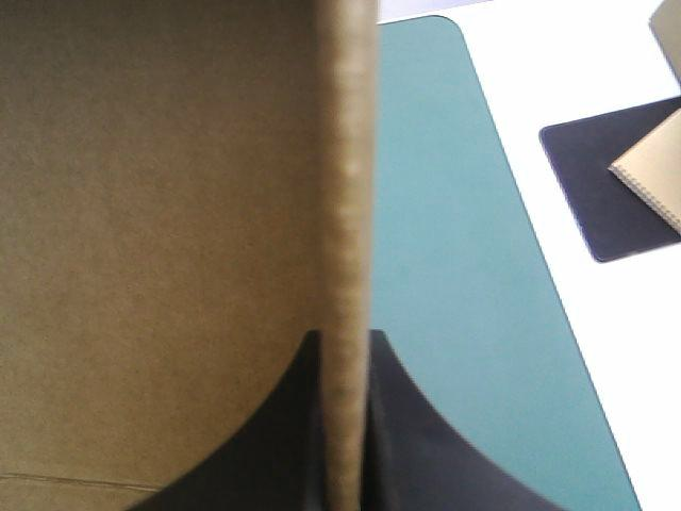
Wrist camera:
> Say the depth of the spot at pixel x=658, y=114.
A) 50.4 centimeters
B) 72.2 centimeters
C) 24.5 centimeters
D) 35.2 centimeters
A
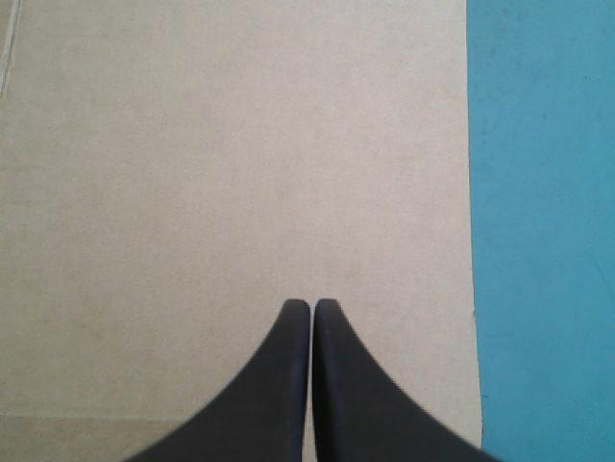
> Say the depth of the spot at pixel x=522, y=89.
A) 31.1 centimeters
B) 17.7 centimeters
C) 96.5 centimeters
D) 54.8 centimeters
A
